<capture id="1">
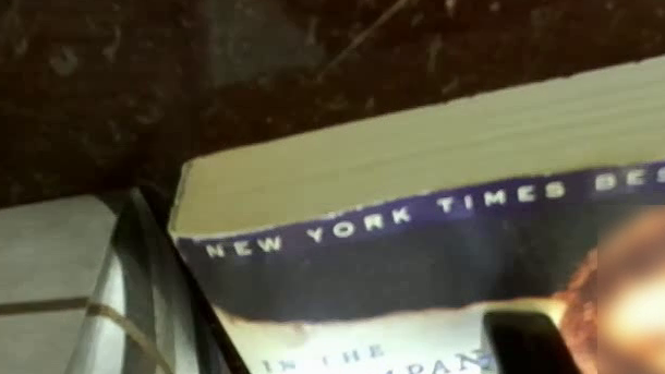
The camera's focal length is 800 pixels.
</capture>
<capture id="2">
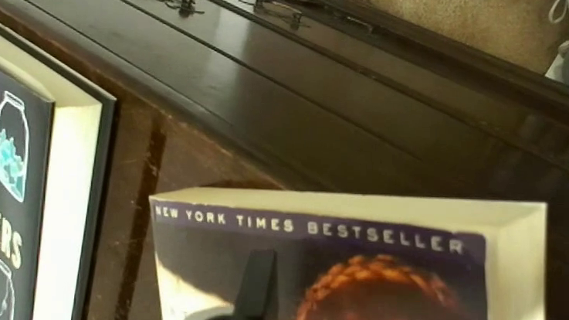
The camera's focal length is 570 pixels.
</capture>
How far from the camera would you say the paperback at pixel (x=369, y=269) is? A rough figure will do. around 15 centimetres
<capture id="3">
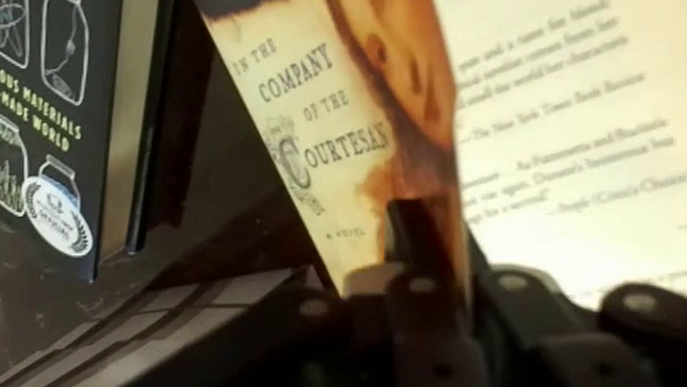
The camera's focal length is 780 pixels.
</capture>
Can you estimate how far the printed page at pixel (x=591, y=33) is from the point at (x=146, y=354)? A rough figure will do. around 17 centimetres
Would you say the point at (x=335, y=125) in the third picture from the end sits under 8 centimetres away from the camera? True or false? false
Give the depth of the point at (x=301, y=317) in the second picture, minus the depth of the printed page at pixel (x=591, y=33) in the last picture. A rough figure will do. -4 centimetres
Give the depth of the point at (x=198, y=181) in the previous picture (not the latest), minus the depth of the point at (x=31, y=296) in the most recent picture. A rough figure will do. -20 centimetres
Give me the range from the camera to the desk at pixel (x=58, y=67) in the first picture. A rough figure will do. around 15 centimetres
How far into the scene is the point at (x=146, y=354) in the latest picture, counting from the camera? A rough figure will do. around 26 centimetres
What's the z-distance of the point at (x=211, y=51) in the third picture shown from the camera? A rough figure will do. around 28 centimetres
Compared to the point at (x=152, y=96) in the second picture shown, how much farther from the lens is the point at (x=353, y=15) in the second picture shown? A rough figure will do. around 69 centimetres
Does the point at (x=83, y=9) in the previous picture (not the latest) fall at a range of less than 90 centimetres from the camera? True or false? true
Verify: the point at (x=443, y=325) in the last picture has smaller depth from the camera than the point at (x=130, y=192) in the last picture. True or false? true
